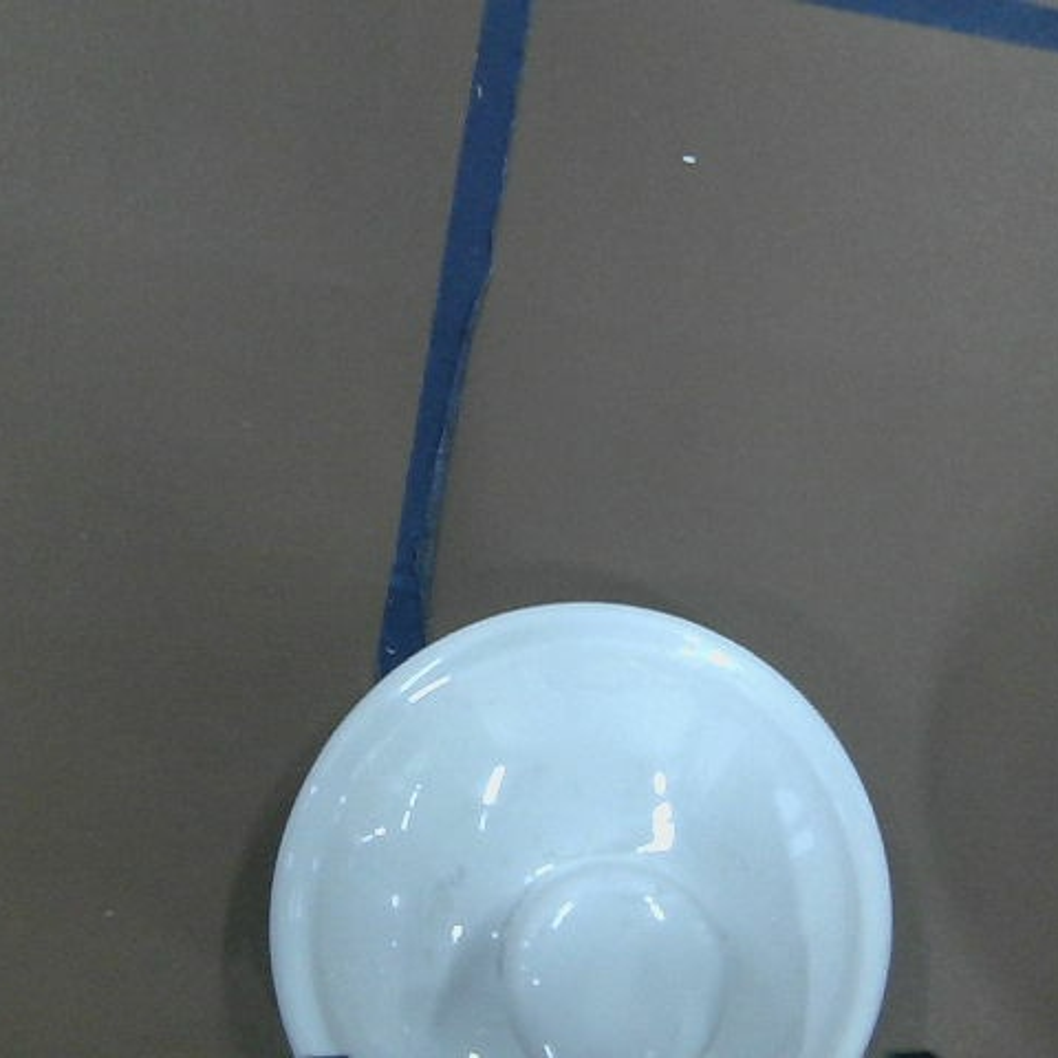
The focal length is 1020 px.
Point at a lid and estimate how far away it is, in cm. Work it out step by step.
Position in the image: (583, 836)
Endpoints: (287, 830), (876, 830)
Size in pixels = 876 - 287 = 589 px
Physical size ≈ 10.8 cm
Depth = focal length × physical size / size in pixels = 1020 × 10.8 / 589 = 18.7 cm
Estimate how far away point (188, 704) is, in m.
0.20
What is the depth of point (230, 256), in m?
0.20
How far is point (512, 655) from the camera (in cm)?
18.8
